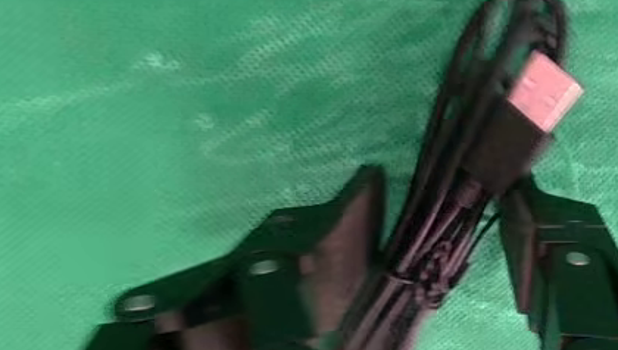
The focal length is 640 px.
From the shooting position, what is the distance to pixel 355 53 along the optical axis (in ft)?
0.507

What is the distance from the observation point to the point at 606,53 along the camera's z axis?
0.522 ft

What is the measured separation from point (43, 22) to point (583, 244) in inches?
4.84

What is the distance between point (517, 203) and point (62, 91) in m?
0.104

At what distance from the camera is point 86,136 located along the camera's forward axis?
156 millimetres

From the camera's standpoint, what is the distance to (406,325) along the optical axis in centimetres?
15.9

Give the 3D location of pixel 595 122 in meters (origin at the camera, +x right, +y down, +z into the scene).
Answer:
(0.077, -0.014, 0.163)

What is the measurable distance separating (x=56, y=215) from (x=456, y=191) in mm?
94

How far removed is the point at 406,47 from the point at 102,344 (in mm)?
95

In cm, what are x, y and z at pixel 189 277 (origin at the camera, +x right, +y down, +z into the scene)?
(-2.1, 1.8, 11.9)

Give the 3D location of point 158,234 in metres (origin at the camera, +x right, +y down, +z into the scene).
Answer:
(-0.036, 0.015, 0.163)

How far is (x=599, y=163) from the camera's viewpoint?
0.166 meters

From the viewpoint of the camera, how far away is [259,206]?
0.163m

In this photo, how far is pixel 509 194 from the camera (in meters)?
0.142

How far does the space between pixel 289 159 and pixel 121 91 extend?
0.041 meters

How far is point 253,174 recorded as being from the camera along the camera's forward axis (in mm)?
161

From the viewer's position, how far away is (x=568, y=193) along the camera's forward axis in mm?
166

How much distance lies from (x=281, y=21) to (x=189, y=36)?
0.069 ft
